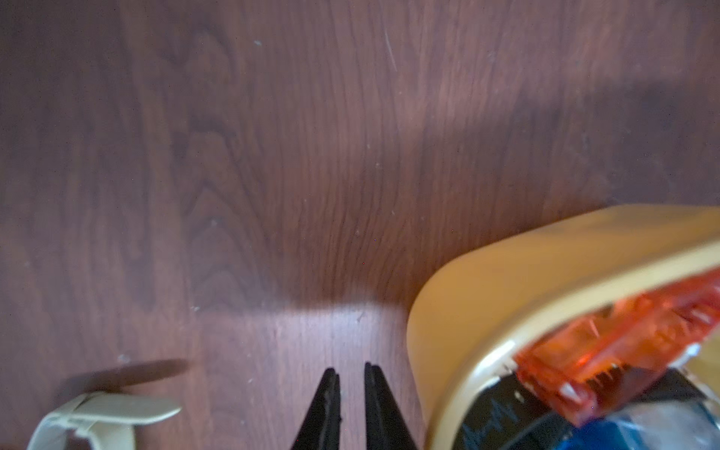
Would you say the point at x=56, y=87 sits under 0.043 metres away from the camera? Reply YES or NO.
NO
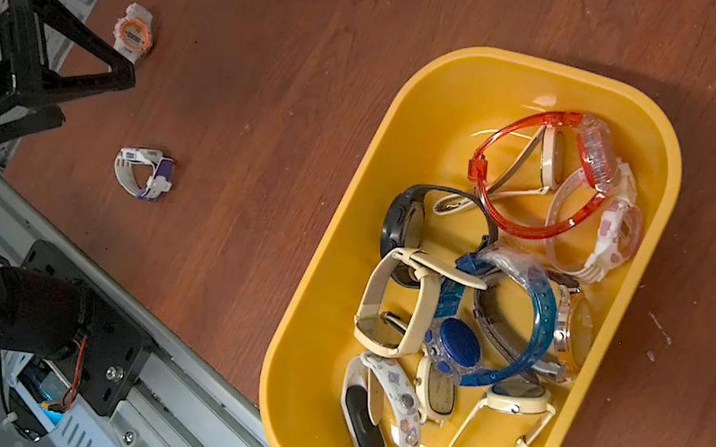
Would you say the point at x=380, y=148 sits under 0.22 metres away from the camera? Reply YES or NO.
NO
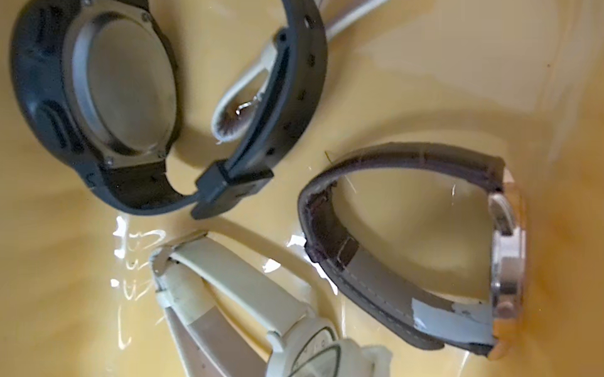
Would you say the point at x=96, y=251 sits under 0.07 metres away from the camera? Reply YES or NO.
NO
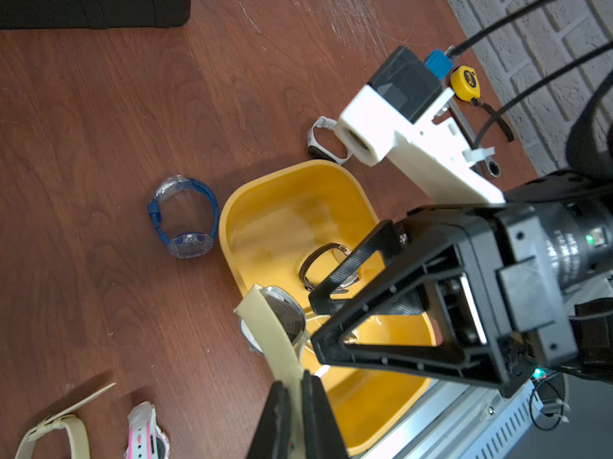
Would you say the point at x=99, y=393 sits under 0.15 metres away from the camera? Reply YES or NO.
NO
